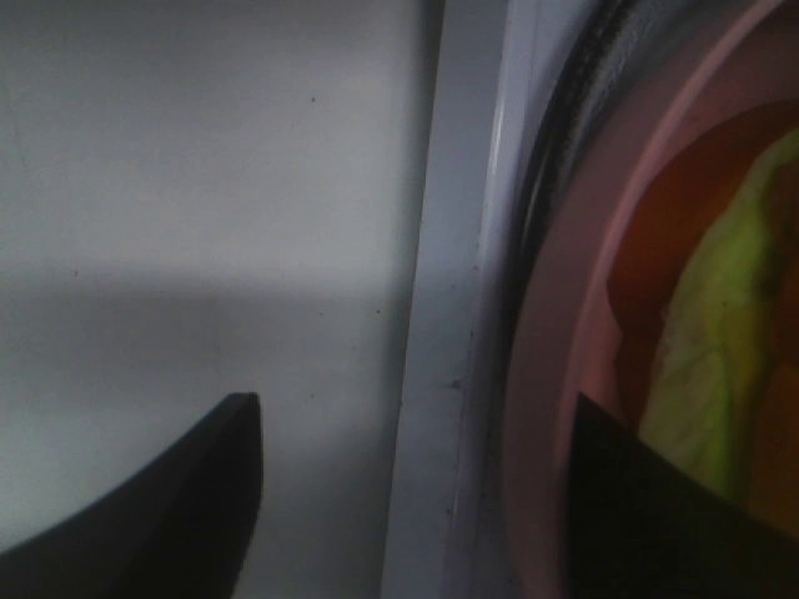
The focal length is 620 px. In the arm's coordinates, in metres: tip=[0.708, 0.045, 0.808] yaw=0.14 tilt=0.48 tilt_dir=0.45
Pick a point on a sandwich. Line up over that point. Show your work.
Sandwich: pixel (714, 376)
Going straight down, the gripper lands at: (296, 342)
Error right in the picture ~ 0.068 m
Error up in the picture ~ 0.006 m (measured in the arm's xy plane; from this camera angle, the point appears below the landing spot)
Picture right, in the arm's axes = (cos(yaw), sin(yaw)) = (cos(0.14), sin(0.14)) = (0.990, 0.140)
Picture up, in the arm's axes = (-sin(yaw), cos(yaw)) = (-0.140, 0.990)
Move = error right * picture right + error up * picture up = 0.068 * (0.990, 0.140) + 0.006 * (-0.140, 0.990) = (0.066, 0.015) m
Goal = tip + move = (0.708, 0.045) + (0.066, 0.015) = (0.774, 0.060) m
Length of the move = sqrt(0.066**2 + 0.015**2) = 0.068 m
Lined up before the move (within 0.02 m)? 0.068 >= 0.02, so no
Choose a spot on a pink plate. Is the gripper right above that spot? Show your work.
Pink plate: pixel (558, 376)
Going straight down, the gripper lands at: (296, 342)
Error right in the picture ~ 0.024 m
Error up in the picture ~ 0.014 m (measured in the arm's xy plane; from this camera angle, the point appears below the landing spot)
Picture right, in the arm's axes = (cos(yaw), sin(yaw)) = (cos(0.14), sin(0.14)) = (0.990, 0.140)
Picture up, in the arm's axes = (-sin(yaw), cos(yaw)) = (-0.140, 0.990)
Move = error right * picture right + error up * picture up = 0.024 * (0.990, 0.140) + 0.014 * (-0.140, 0.990) = (0.022, 0.017) m
Goal = tip + move = (0.708, 0.045) + (0.022, 0.017) = (0.730, 0.062) m
Length of the move = sqrt(0.022**2 + 0.017**2) = 0.028 m
Lined up (within 0.02 m)? 0.028 >= 0.02, so no
